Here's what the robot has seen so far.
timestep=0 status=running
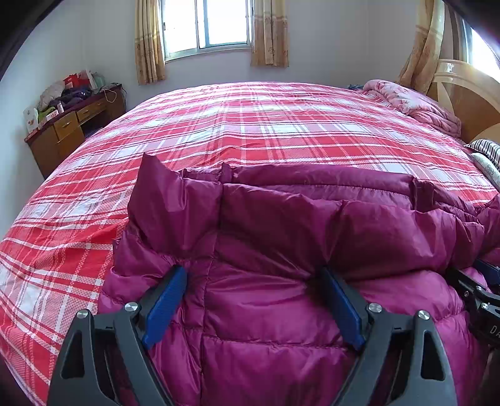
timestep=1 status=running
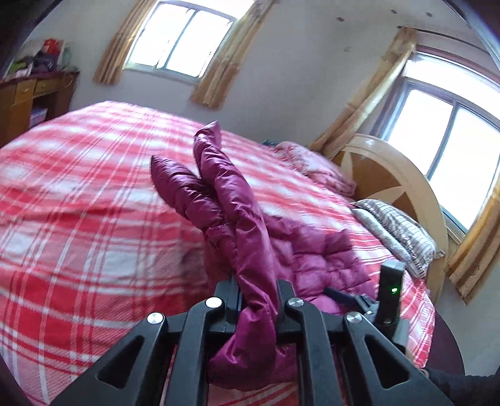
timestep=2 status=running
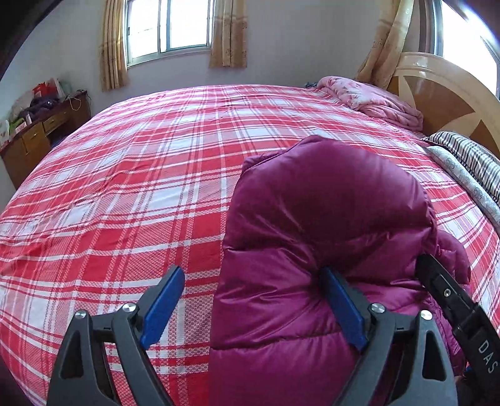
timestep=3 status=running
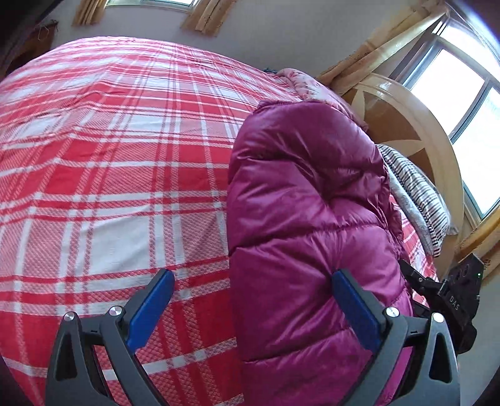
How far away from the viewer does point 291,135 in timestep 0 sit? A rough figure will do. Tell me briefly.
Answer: Estimated at 308 millimeters.
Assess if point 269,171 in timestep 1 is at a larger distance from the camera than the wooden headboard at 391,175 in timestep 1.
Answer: nope
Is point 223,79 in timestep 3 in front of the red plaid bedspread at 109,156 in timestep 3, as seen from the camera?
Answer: nope
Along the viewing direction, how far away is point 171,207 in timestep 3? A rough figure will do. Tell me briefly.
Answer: About 147 millimeters.
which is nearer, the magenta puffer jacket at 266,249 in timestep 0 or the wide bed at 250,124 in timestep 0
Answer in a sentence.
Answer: The magenta puffer jacket is nearer.
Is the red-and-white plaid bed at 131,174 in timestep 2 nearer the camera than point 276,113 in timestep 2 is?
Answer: yep
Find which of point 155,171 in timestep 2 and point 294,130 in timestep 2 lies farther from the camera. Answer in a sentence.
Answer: Point 294,130 in timestep 2 sits farther back.
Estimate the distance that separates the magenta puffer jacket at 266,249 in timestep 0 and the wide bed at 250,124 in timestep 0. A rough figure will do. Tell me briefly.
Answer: Just about 308 millimeters.
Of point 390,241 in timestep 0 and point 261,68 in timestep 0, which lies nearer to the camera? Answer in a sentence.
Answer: Point 390,241 in timestep 0 is the nearer one.
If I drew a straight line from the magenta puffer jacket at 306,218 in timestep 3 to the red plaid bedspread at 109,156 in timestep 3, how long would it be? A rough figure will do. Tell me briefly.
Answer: Estimated: 180 millimeters.
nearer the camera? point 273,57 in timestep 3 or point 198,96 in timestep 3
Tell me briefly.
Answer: Going with point 198,96 in timestep 3.
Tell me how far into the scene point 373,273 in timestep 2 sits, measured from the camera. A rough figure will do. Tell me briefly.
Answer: Roughly 100 millimeters.
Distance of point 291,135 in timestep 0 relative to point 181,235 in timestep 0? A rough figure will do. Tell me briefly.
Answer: Somewhere around 267 millimeters.
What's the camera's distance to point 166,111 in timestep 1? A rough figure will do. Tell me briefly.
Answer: About 1794 millimeters from the camera.
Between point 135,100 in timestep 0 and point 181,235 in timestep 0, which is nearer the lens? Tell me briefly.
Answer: Point 181,235 in timestep 0, it seems.
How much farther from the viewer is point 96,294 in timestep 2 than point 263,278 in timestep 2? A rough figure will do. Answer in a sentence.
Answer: Point 96,294 in timestep 2 is farther by 34 millimeters.
